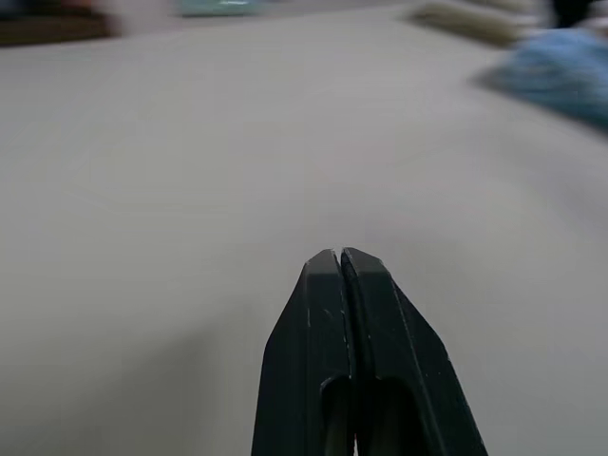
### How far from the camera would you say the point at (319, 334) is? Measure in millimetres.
The depth is 64 mm.

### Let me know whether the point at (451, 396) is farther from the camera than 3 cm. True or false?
true

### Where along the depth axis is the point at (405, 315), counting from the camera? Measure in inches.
Its depth is about 2.7 in.

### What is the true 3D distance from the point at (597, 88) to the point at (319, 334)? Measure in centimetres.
Just about 39.6 cm.

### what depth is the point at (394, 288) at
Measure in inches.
2.9 in from the camera.

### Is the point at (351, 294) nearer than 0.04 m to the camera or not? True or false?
false

